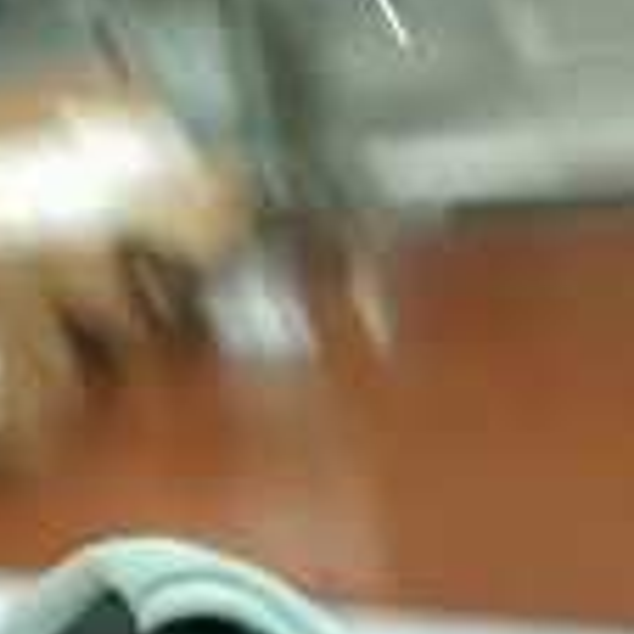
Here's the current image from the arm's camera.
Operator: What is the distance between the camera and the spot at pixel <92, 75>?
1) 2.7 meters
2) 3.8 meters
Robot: 1)
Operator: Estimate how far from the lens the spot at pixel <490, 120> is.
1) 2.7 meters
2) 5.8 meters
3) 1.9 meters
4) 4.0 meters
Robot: 1)
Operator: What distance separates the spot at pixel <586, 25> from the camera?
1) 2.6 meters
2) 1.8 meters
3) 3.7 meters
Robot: 1)
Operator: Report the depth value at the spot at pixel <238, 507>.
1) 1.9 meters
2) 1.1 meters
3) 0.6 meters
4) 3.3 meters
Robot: 1)
